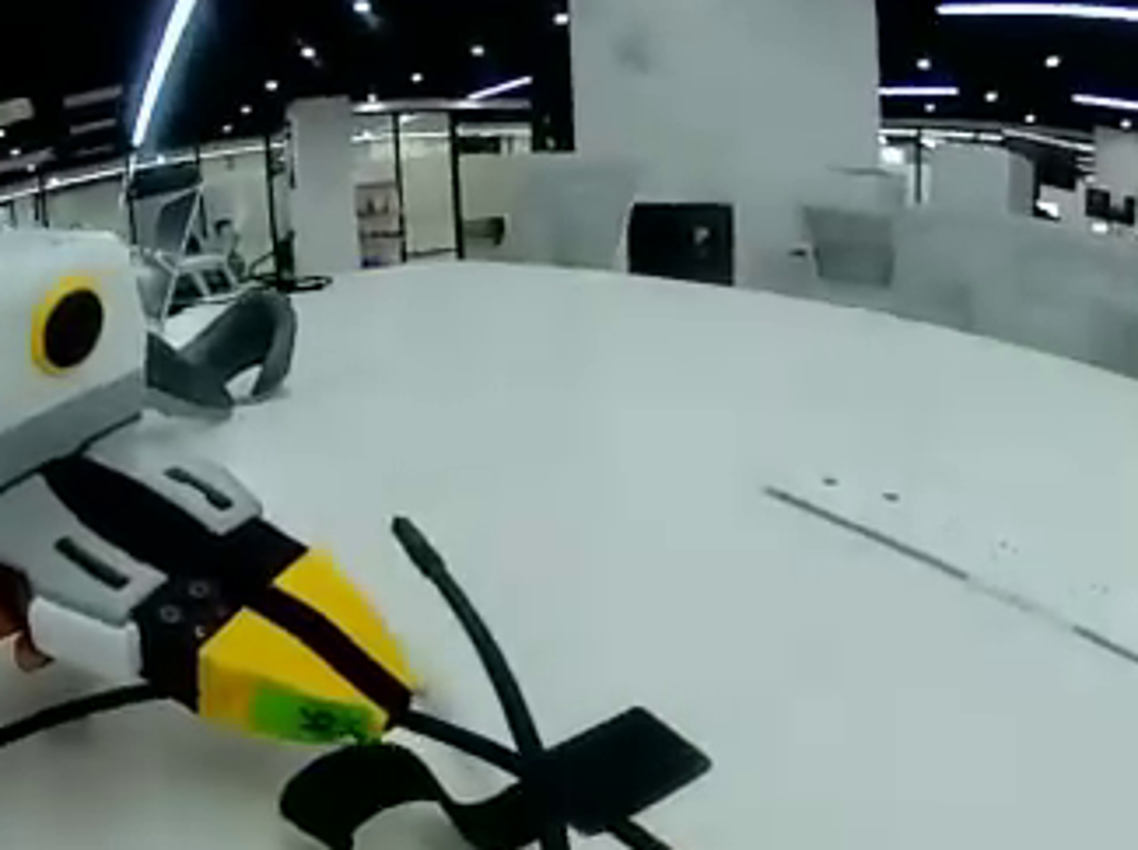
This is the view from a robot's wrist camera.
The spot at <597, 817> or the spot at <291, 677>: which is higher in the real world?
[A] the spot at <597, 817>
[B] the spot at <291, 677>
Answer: B
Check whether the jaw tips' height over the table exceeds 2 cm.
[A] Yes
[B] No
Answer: A
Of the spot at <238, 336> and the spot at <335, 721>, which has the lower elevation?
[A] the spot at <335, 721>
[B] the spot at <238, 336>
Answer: A
